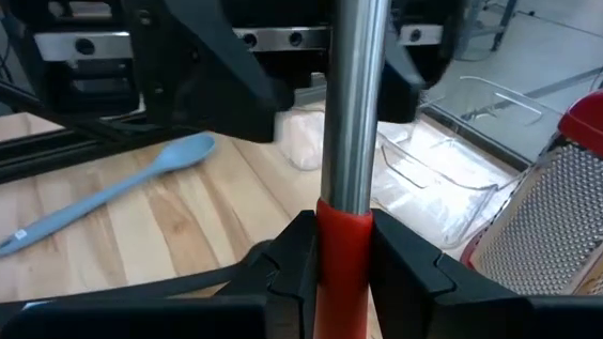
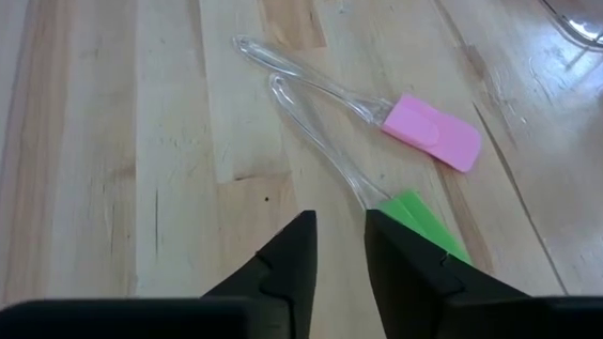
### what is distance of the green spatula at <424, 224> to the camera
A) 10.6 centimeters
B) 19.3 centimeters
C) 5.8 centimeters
B

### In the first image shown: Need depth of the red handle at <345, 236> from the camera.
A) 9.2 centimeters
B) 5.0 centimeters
A

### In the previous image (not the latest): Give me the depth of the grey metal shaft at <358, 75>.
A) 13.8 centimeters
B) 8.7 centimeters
B

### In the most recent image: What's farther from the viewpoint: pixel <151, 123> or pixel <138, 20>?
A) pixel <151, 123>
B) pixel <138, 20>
B

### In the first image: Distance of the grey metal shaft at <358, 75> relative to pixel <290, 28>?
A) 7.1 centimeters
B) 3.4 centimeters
A

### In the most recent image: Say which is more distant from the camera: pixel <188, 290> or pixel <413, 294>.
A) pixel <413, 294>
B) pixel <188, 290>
B

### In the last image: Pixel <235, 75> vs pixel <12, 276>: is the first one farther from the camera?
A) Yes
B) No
A

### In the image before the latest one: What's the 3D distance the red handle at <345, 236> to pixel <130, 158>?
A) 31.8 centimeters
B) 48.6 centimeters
B

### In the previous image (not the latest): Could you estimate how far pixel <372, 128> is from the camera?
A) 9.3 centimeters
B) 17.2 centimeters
A

